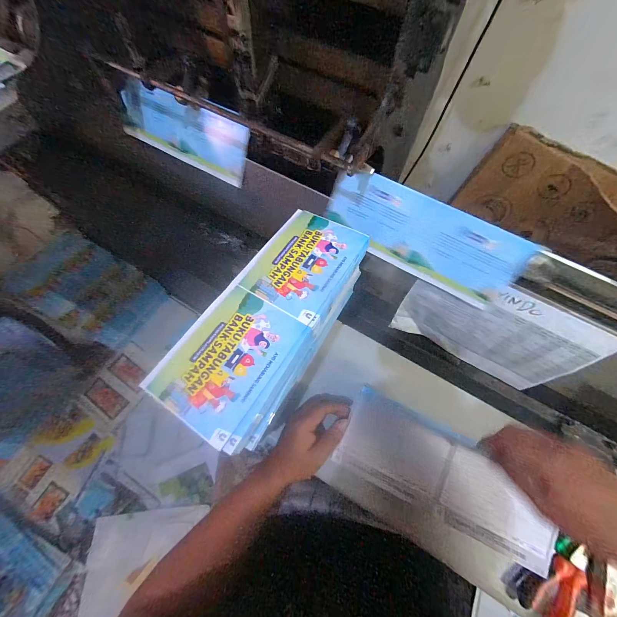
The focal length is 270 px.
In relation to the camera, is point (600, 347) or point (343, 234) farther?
point (600, 347)

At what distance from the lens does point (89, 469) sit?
100.9 cm

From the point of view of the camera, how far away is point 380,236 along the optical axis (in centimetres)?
45.7

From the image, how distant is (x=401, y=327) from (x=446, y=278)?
156mm

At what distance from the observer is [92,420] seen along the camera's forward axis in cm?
108.2

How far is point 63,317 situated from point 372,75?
1.282m

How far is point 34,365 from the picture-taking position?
0.973 metres

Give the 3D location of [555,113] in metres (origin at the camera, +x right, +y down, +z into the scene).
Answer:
(0.647, -0.510, 0.709)

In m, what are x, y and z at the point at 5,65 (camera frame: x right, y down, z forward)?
(-0.450, -0.360, 0.402)

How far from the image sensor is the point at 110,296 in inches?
45.28

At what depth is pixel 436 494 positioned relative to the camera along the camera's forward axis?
383 mm

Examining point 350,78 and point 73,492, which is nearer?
point 350,78

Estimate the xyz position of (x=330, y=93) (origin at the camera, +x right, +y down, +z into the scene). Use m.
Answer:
(0.035, -0.338, 0.426)

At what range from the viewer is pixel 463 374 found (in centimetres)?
63.0

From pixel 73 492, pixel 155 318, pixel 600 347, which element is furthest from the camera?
pixel 155 318

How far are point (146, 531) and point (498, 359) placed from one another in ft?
3.878

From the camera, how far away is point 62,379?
1052 millimetres

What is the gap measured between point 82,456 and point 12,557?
0.289 m

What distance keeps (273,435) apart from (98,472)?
0.991 metres

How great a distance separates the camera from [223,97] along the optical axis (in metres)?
0.497

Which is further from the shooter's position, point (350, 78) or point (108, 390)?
point (108, 390)

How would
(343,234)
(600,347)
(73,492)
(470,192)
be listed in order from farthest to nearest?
(73,492), (470,192), (600,347), (343,234)

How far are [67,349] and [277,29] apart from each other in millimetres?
1267
